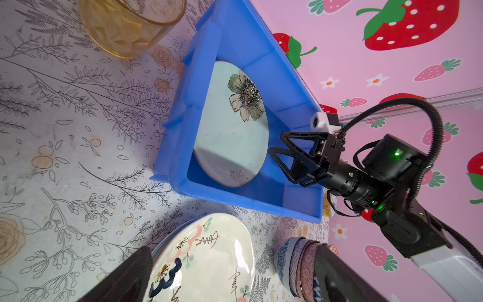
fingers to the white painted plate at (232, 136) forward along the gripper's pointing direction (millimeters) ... 219
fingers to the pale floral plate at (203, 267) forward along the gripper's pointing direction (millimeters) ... 100
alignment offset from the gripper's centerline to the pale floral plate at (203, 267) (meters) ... left: 0.045; down: 0.167
